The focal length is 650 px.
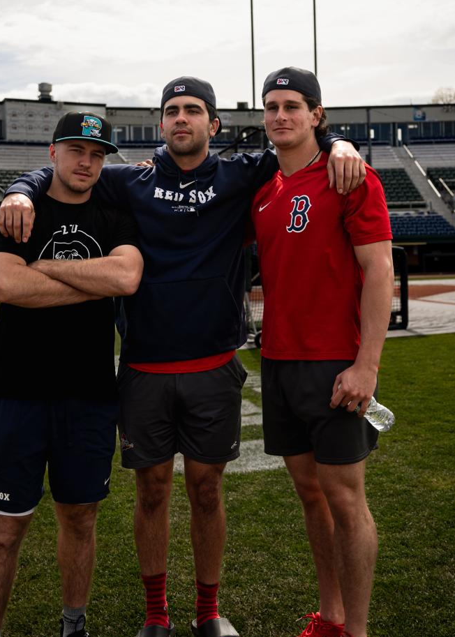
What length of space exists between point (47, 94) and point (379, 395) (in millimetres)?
44715

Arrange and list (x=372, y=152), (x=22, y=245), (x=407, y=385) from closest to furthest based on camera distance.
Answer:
(x=22, y=245)
(x=407, y=385)
(x=372, y=152)

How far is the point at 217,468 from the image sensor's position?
3.19m

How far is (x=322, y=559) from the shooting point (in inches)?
122

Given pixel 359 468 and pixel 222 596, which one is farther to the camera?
pixel 222 596

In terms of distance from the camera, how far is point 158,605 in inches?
125

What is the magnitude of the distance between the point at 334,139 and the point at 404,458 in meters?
3.29

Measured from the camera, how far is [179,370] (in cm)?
308

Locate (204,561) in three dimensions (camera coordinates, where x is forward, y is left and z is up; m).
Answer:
(3.23, 0.11, -1.19)

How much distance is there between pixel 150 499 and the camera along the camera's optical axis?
3.17m

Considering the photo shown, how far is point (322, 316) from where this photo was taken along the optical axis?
9.32 feet

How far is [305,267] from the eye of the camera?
112 inches

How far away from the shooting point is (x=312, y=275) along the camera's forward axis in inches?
111

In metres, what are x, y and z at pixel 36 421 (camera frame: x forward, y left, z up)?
(2.79, 0.82, -0.44)

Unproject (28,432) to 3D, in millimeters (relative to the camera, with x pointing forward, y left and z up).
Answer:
(2773, 850, -488)

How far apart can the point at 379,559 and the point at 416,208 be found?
4078cm

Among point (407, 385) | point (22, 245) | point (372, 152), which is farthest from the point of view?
point (372, 152)

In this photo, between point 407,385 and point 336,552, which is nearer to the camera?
point 336,552

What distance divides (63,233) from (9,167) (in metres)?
42.7

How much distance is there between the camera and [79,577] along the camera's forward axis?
2.95 m

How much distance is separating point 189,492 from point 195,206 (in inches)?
55.1

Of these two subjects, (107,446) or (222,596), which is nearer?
(107,446)

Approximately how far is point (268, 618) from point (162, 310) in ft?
5.31
